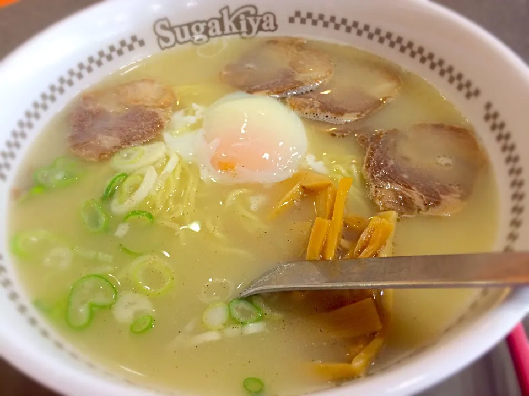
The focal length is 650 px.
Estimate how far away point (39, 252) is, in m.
0.22
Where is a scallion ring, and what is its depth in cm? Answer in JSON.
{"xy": [34, 243], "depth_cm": 22.2}
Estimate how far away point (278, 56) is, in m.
0.27
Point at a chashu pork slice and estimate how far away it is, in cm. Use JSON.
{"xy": [422, 168], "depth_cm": 23.3}
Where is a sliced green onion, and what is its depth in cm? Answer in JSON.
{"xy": [138, 157], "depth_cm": 24.1}
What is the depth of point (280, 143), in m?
0.24
